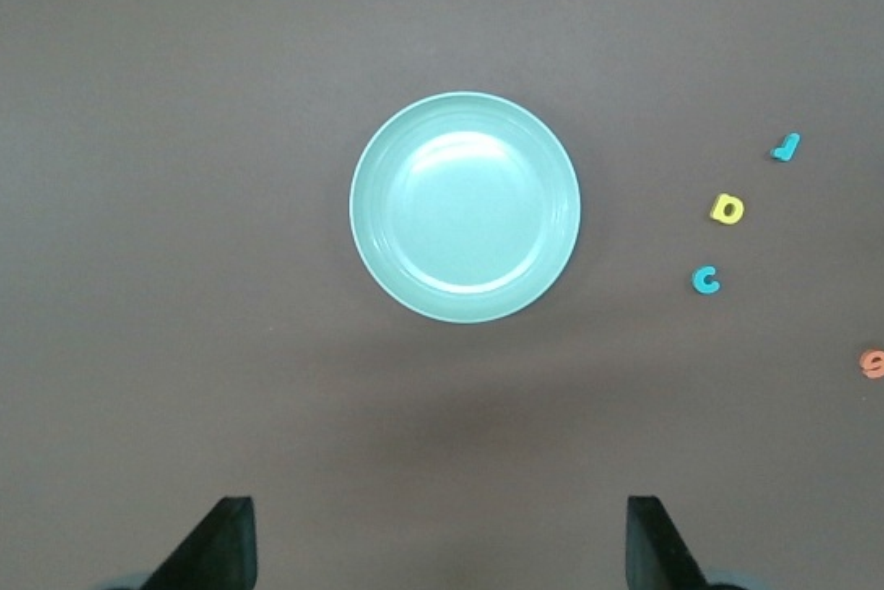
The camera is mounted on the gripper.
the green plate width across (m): 0.197
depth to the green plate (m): 0.556
